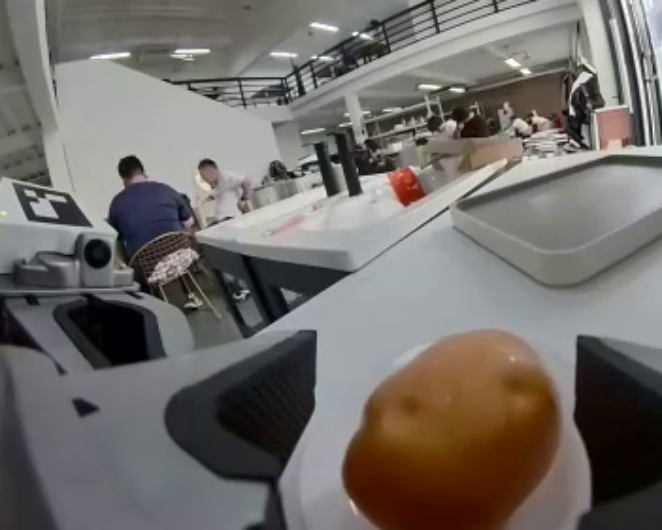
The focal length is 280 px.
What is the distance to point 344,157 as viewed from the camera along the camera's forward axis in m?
0.777

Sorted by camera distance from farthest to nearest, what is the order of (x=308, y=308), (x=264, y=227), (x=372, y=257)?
(x=264, y=227), (x=372, y=257), (x=308, y=308)

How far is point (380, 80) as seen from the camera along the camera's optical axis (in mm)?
4803

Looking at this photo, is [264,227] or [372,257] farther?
[264,227]

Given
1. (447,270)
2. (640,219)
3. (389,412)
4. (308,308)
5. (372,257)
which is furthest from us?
(372,257)

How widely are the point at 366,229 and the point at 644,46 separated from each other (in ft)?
8.574

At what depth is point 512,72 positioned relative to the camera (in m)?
3.952

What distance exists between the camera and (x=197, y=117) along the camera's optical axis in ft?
15.597

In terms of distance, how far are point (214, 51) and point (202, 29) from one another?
66.4cm

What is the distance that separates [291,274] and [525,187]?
1.441ft

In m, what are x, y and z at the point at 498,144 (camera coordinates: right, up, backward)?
(0.444, 0.322, -0.628)

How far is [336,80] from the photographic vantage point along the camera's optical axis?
533.1 cm

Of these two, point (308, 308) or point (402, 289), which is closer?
point (402, 289)

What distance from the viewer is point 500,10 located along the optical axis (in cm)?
279.1

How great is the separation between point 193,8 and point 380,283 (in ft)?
24.298

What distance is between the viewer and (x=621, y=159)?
0.322 meters

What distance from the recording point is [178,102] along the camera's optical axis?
178.71 inches

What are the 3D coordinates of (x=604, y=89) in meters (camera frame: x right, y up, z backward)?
(3.286, 2.102, -1.962)

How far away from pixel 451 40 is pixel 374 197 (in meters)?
4.912

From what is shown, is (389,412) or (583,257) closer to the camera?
(389,412)

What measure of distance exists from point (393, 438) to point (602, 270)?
22.5 centimetres

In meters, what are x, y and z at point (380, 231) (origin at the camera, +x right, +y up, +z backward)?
(0.072, 0.050, -0.429)

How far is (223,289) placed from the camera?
1032 millimetres
